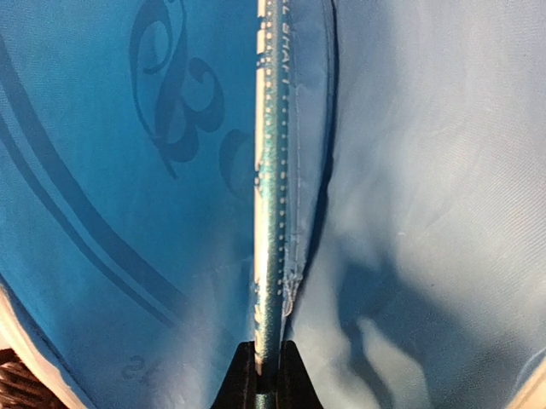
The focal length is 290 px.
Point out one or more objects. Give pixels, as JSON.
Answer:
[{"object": "racket", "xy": [271, 170]}]

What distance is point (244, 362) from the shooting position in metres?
0.077

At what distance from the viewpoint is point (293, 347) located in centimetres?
8.5

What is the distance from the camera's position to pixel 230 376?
0.070 metres

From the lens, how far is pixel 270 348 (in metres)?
0.072
